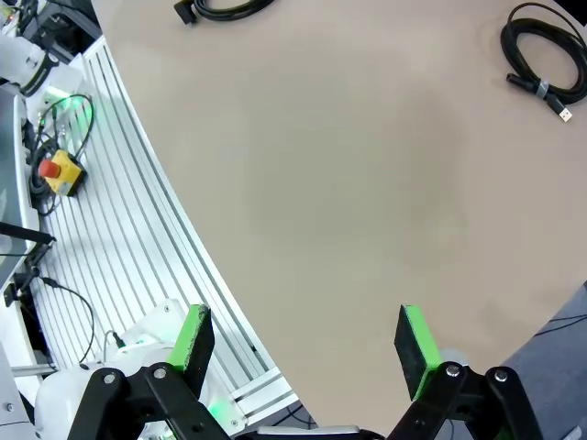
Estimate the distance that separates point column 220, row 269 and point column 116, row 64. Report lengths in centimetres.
42.3 cm
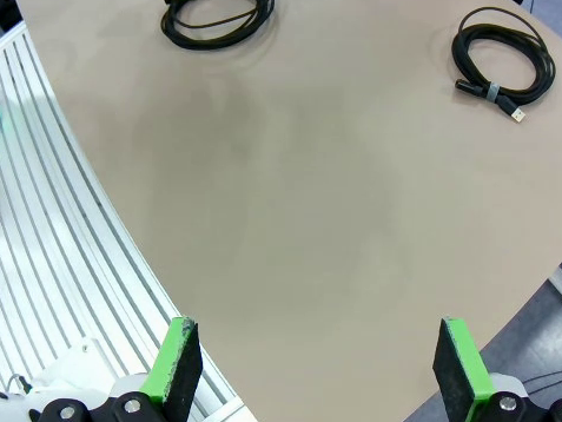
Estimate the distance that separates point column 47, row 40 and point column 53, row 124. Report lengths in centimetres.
17.0 cm
